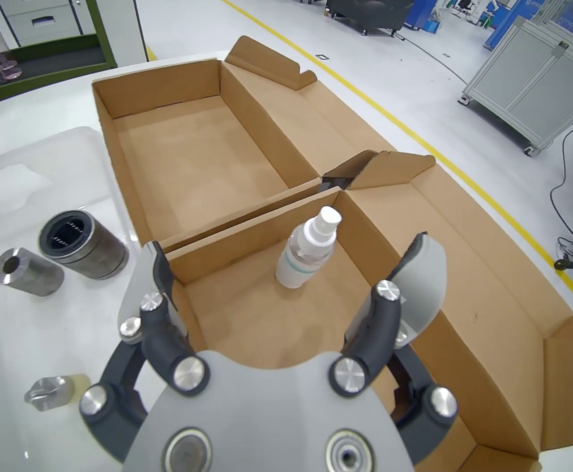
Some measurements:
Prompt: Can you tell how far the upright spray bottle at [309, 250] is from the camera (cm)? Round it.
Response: 17 cm

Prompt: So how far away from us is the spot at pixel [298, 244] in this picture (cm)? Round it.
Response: 18 cm

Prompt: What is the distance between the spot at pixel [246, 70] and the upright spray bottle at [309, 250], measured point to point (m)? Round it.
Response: 0.41 m

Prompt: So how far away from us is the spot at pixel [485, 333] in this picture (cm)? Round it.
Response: 21 cm

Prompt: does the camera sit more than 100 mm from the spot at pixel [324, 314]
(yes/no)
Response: Yes

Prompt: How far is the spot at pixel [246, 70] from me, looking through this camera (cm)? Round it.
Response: 41 cm

